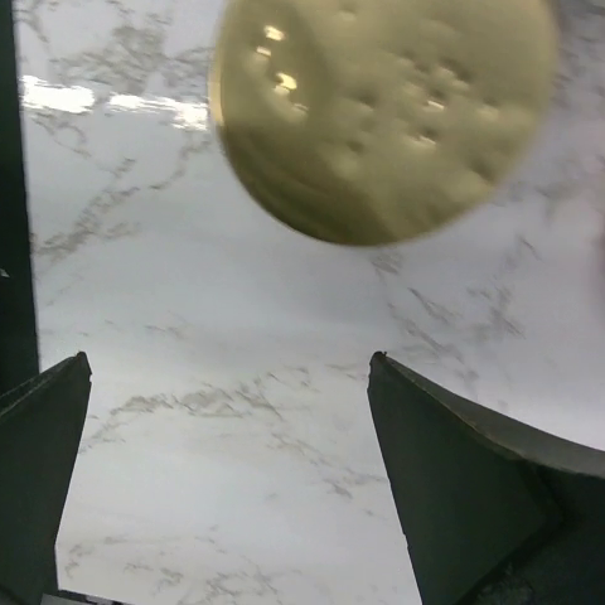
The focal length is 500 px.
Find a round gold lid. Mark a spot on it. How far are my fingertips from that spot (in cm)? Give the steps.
Where the fingertips would meet: at (227, 372), depth ≈ 14.9 cm
Round gold lid: at (374, 119), depth ≈ 12.1 cm
Ahead = object depth − fingertip depth = 12.1 − 14.9 = -2.8 cm
Right of the fingertips ≈ 3.7 cm
Down from the fingertips ≈ -6.6 cm
Straight-line distance = √(ahead² + right² + down²) = √((-2.8)² + 3.7² + (-6.6)²) = 8.1 cm
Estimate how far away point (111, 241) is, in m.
0.225
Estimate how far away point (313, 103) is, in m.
0.120
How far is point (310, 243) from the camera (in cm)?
21.3
